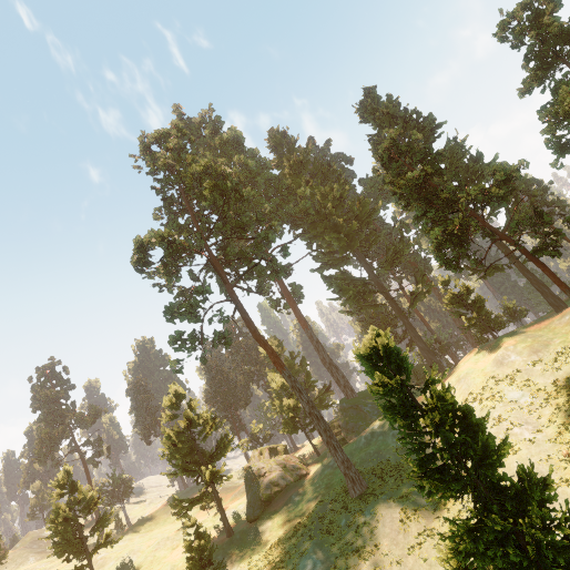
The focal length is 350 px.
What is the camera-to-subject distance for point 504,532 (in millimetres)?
11881

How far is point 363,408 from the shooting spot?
153ft

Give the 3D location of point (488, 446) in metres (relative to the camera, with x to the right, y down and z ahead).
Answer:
(6.75, 5.34, 12.69)

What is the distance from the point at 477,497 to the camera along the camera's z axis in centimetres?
1330

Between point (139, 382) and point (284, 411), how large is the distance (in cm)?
3989

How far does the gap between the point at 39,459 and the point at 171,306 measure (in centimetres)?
5187

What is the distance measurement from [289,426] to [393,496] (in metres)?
19.6

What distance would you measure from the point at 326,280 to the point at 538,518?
45.9 meters

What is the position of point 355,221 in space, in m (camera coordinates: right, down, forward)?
(10.57, -9.95, 54.69)

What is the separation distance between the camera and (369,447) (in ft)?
125

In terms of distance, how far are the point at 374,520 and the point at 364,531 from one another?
1102 mm

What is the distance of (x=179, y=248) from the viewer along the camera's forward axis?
38.5 m

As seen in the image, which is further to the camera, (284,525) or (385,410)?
(284,525)

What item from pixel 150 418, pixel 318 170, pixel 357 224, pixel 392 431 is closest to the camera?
pixel 392 431

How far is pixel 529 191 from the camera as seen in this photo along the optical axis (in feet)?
192

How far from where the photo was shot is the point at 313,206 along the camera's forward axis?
56089 mm

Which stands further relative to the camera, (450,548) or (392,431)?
(392,431)

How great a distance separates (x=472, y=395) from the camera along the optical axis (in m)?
34.2

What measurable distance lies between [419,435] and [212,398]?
6321 centimetres

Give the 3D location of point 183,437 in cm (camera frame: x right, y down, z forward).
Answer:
(-1172, 1724, 4074)

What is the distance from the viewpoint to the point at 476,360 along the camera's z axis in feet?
132

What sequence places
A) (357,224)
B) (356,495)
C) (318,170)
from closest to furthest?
(356,495)
(357,224)
(318,170)
